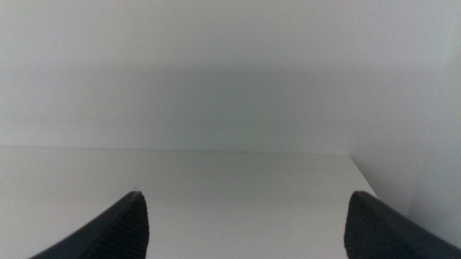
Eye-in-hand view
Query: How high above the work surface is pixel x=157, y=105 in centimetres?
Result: 9.3 centimeters.
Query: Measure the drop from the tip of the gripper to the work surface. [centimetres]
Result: 21.6 centimeters.
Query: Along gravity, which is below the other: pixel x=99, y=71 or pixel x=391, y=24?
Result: Pixel x=99, y=71.
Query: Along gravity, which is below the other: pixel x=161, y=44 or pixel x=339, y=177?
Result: Pixel x=339, y=177.
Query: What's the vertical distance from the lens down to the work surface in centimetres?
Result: 28.8 centimeters.
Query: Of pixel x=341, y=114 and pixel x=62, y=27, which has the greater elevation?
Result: Pixel x=62, y=27.
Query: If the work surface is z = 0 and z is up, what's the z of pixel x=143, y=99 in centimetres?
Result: 10.3 centimeters.
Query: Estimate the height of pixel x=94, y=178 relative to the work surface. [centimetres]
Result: 0.0 centimeters.
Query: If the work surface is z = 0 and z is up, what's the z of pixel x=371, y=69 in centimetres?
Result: 17.9 centimeters.
